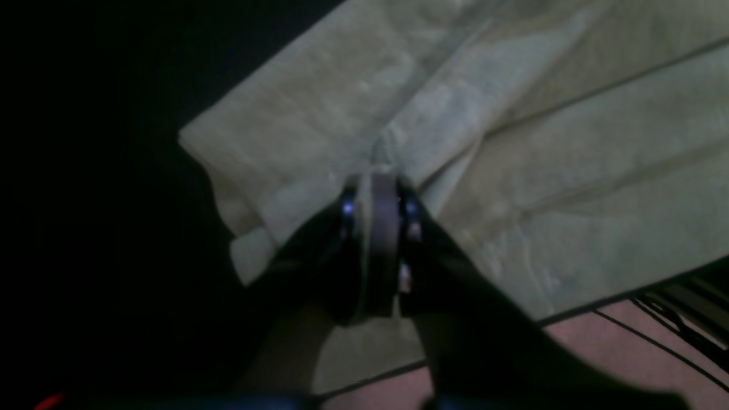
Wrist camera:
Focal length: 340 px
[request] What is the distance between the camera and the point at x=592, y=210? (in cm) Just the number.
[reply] 15.8
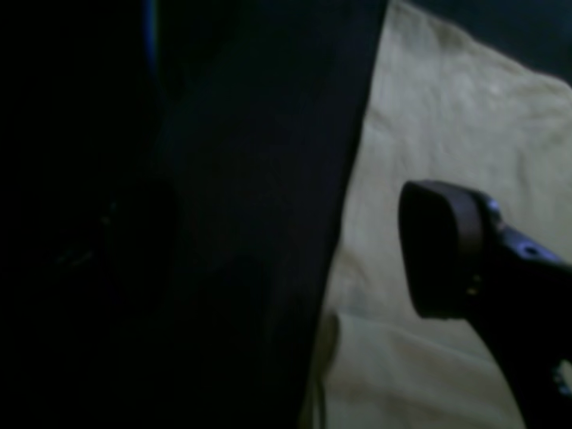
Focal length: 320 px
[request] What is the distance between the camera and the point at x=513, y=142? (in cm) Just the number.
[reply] 25.0
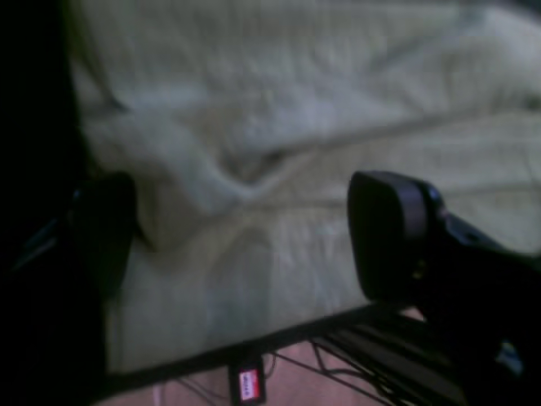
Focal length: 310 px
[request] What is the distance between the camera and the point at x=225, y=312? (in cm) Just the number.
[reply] 14.8
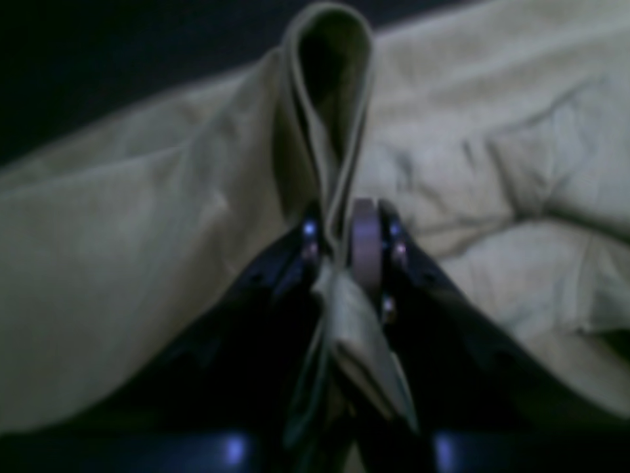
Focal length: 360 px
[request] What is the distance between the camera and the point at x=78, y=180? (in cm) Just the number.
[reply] 14.8
